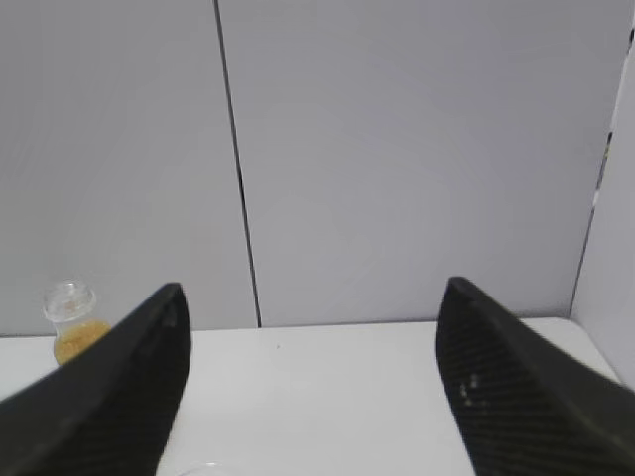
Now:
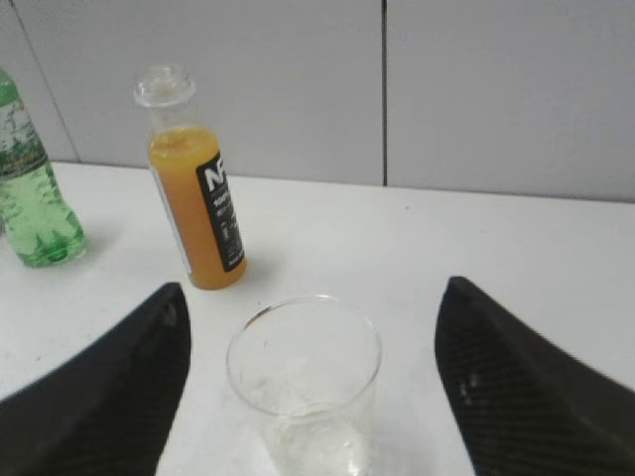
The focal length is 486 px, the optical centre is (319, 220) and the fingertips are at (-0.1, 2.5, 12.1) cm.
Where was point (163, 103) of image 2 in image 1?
[68, 318]
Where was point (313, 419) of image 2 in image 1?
out of view
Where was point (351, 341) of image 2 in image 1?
out of view
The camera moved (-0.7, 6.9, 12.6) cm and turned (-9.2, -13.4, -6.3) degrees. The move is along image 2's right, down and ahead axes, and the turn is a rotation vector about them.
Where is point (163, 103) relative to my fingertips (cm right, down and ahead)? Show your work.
Same point in image 1: (68, 318)
Lens distortion: small
Corrected for the turn = (68, 318) rotated by (9.2, 13.4, 6.3) degrees = (197, 214)
Disparity in y = 214 - 103 = 111 px
Pixels from centre = 214 - 220 = -6 px
Depth = (focal length * move down - pixels from centre * move ahead) / disparity = (486 * 6.9 - (-6) * 12.6) / 111 = (3353.4 - (-75.6)) / 111 = 3429 / 111 = 30.9 cm
Right of the camera = (x - centre x) * depth / focal length = (163 - 319) * 30.9 / 486 = -9.9 cm
Down from the camera = (y - centre y) * depth / focal length = (103 - 220) * 30.9 / 486 = -7.4 cm
Offset = (right, down, depth) - fingertips = (-9.9, -7.4, 30.9) - (-0.1, 2.5, 12.1) = (-9.8, -9.9, 18.8) cm
Would the fingertips close on that exact spot? no
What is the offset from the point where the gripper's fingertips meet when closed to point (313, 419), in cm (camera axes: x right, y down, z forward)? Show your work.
Same point in image 1: out of view, so can't triangulate
Estimated depth: about 20.0 cm
Right of the camera = (x - centre x) * depth / focal length = (313 - 319) * 20.0 / 486 = -0.2 cm
Down from the camera = (y - centre y) * depth / focal length = (419 - 220) * 20.0 / 486 = 8.2 cm
Offset = (right, down, depth) - fingertips = (-0.2, 8.2, 20.0) - (-0.1, 2.5, 12.1) = (-0.1, 5.7, 7.9) cm
Would the fingertips close on that exact spot? no
